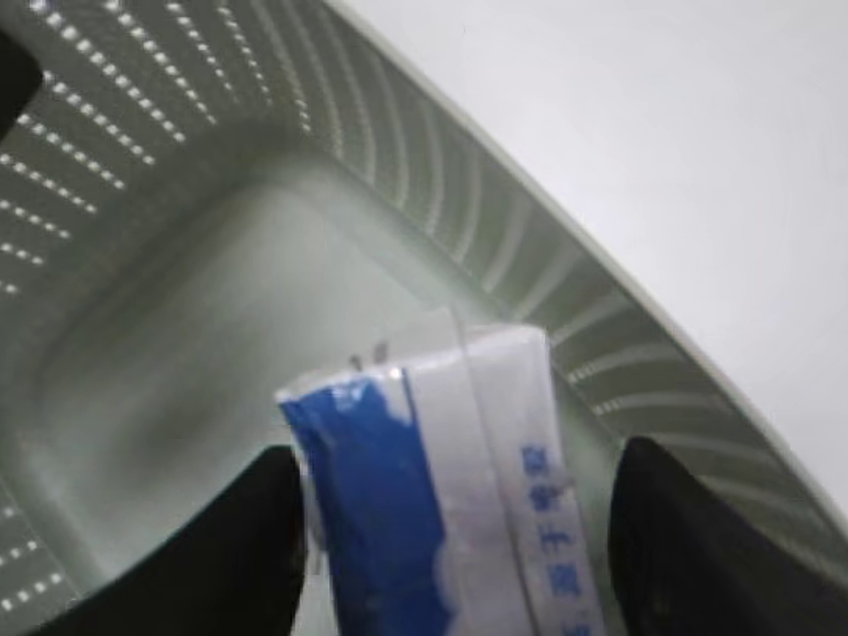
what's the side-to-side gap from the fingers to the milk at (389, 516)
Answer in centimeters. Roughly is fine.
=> Left: 1 cm.
